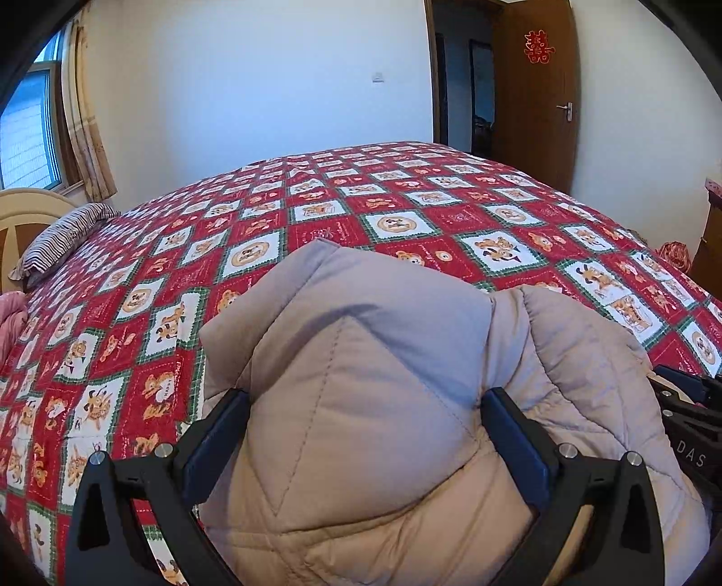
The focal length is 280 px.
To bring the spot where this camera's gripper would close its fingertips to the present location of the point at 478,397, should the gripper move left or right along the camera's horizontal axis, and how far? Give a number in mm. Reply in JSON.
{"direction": "right", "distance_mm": 46}

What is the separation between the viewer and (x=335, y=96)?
4.982 ft

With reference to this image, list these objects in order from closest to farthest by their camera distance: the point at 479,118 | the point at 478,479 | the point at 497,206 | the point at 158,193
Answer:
the point at 478,479
the point at 497,206
the point at 158,193
the point at 479,118

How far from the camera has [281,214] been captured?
42.0cm

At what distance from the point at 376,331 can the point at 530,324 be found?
75 millimetres

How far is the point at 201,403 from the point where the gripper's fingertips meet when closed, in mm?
131

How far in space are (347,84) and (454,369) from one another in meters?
2.135

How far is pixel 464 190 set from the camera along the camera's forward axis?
475 millimetres

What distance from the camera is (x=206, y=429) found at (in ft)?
0.239

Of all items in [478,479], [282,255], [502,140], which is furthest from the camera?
[502,140]

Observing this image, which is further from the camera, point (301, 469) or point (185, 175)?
point (185, 175)

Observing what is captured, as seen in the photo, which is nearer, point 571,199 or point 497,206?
point 497,206

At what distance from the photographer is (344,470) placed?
77 mm

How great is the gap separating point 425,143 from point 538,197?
0.711 meters

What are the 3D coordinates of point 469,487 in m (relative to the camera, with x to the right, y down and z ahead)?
(0.035, 0.059, 0.075)

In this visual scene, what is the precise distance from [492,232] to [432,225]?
0.082m

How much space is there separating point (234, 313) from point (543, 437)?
121 mm

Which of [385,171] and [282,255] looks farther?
[385,171]

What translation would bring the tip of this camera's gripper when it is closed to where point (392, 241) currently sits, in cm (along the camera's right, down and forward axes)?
(3.4, -11.6, 18.9)

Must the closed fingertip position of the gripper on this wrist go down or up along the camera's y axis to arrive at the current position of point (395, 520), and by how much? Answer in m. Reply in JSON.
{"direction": "down", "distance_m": 0.034}

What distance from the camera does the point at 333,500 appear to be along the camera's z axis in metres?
0.073

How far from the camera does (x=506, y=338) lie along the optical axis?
0.109 metres

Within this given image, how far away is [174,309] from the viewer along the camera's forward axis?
0.881ft

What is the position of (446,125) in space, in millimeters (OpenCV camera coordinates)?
(1116, -2508, 3035)

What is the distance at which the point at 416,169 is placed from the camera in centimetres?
61.2

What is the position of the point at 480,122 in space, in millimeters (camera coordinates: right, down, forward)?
(1710, -2755, 3123)

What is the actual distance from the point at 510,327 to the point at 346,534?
105 mm
